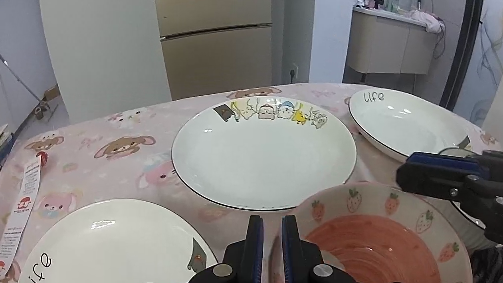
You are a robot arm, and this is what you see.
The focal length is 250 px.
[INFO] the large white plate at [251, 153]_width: 19.7 cm
